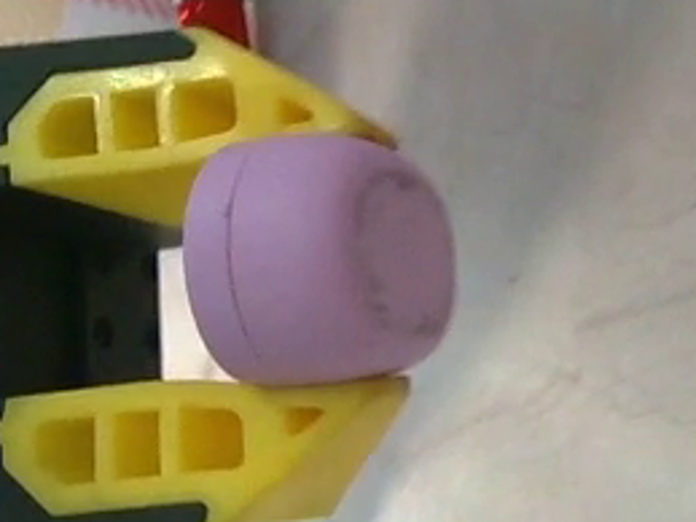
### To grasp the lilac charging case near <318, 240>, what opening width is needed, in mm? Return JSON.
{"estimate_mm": 43}

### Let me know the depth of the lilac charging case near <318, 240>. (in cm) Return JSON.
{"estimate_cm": 15.3}

